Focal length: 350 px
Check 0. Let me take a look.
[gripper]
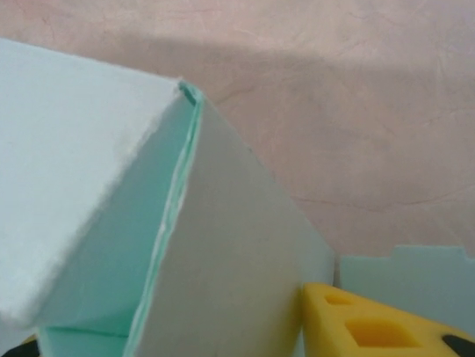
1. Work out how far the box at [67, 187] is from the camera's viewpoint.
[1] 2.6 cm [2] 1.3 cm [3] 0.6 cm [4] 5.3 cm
[4]
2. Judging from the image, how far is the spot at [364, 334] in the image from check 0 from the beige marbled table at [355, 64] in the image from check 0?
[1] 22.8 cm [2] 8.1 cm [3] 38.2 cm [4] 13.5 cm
[4]
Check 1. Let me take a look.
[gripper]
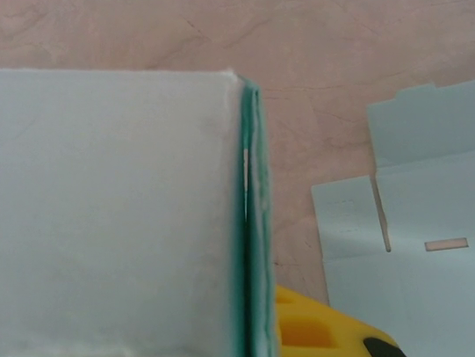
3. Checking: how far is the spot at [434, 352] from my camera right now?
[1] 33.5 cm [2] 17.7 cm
[2]
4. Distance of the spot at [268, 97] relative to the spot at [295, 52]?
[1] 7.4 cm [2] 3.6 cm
[2]
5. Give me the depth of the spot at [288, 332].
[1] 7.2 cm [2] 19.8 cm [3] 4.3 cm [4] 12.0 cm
[1]
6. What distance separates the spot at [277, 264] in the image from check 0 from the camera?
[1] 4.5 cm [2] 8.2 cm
[2]
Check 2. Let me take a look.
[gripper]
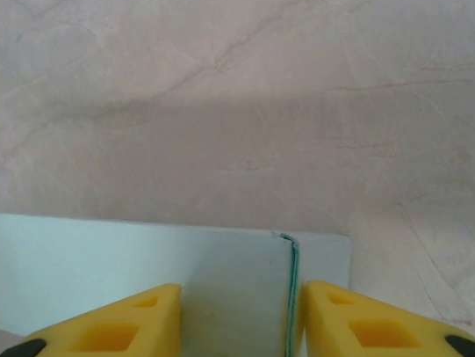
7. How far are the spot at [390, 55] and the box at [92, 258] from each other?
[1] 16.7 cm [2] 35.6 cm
[1]
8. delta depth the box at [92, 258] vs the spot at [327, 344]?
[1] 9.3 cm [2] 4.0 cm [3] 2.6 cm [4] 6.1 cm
[2]
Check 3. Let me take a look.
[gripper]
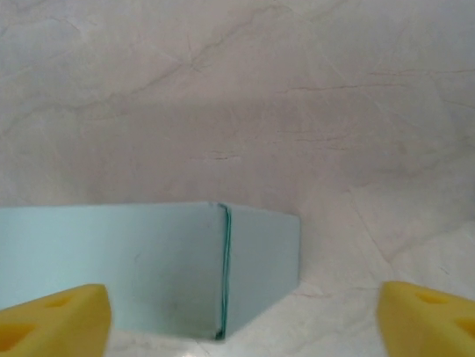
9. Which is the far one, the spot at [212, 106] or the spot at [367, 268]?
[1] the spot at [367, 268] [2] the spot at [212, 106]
[2]
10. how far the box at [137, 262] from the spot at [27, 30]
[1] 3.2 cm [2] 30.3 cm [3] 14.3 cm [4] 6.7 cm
[2]
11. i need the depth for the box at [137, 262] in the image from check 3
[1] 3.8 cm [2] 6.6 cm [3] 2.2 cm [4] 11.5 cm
[4]
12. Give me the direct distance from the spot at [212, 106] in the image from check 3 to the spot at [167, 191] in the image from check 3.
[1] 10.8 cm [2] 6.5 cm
[2]
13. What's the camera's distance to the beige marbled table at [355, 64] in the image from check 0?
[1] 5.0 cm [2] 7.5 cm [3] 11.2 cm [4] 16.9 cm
[4]
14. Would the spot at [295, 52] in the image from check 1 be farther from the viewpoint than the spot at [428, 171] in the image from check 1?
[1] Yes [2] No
[1]
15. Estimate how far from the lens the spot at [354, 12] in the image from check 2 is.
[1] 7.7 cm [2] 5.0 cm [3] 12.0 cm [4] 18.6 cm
[4]
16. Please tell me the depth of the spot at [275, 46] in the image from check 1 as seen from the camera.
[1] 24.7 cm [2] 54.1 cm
[1]
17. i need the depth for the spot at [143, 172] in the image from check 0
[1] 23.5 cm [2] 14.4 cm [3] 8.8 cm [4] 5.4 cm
[4]
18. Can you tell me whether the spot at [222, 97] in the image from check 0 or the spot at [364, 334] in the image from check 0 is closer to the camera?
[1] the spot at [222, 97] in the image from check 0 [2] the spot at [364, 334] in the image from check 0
[2]
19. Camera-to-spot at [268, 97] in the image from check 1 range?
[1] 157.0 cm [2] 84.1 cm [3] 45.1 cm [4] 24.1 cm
[4]
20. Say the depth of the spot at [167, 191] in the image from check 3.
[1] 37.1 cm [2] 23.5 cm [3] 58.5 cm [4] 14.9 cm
[2]
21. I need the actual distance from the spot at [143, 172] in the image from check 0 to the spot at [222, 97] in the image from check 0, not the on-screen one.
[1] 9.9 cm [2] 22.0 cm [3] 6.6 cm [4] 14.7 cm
[4]
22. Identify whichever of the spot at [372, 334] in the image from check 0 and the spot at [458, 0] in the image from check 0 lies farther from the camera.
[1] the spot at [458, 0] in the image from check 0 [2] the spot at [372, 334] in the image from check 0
[1]
